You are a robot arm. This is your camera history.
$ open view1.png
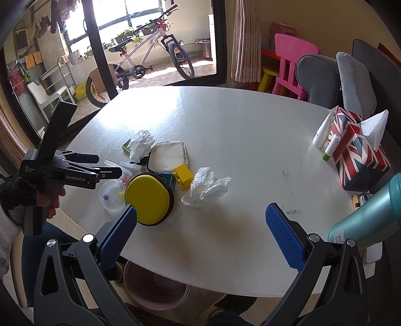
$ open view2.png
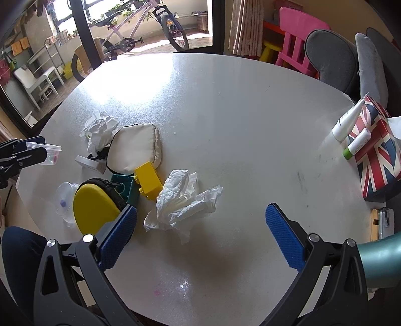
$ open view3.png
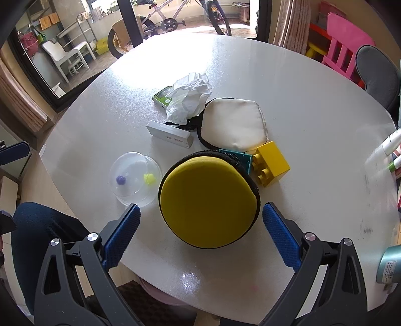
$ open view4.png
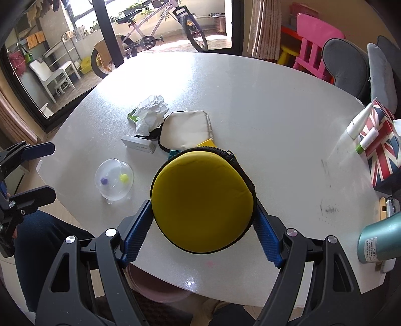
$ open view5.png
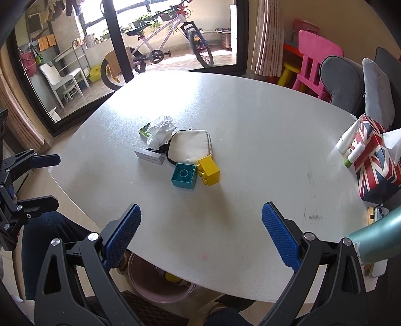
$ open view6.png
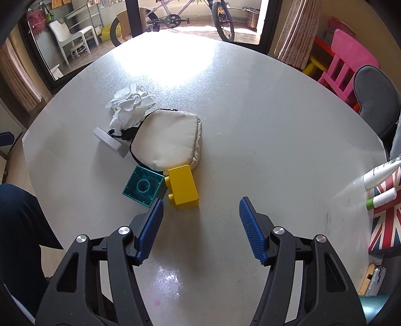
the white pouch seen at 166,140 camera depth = 15.9 cm
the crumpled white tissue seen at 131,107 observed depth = 12.7 cm
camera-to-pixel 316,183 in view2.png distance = 16.3 cm
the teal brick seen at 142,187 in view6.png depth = 13.6 cm
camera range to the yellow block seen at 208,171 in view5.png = 21.3 cm
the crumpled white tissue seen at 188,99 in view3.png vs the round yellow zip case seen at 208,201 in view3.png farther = the crumpled white tissue
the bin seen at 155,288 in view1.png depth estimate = 43.9 cm
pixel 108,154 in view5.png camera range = 29.6 cm
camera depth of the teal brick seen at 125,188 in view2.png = 15.2 cm
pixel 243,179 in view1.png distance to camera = 25.8 cm
